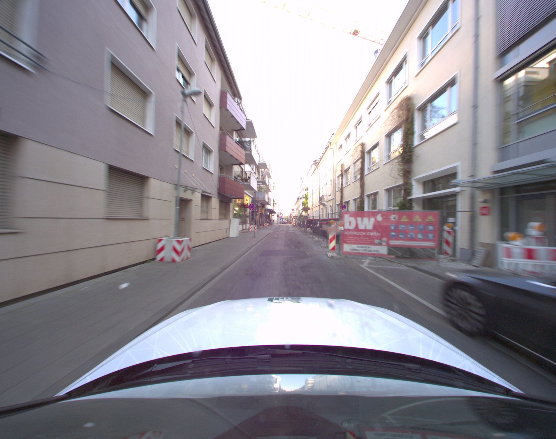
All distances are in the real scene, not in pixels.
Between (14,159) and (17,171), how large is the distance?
0.73 feet

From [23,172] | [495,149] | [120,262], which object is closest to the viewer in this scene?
[23,172]

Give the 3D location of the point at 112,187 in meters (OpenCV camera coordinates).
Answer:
(-4.59, -0.82, 5.63)

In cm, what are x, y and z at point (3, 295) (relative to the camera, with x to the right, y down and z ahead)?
(-439, 120, 329)

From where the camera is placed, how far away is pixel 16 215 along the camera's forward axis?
3.63 metres

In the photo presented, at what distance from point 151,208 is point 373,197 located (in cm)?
1808

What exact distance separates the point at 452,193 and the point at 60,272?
12934mm

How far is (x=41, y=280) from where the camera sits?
3813 mm

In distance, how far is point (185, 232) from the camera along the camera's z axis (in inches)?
390

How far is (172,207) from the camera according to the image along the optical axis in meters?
8.20

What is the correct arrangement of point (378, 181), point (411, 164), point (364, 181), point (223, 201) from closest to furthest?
1. point (411, 164)
2. point (223, 201)
3. point (378, 181)
4. point (364, 181)

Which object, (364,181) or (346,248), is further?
(364,181)

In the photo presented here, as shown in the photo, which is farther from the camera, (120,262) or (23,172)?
(120,262)

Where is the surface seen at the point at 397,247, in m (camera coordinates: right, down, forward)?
(4.42, 1.12, 7.96)

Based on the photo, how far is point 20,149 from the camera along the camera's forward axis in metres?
3.61

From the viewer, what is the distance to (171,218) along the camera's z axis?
8.08 meters

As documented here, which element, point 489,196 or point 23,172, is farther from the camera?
point 489,196

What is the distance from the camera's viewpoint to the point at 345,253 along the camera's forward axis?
8.61m

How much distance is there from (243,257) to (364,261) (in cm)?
512

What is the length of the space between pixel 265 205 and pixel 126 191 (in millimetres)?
33837

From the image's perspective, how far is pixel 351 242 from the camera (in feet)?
28.0

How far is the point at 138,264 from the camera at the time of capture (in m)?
6.33

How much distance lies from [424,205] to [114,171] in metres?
13.8
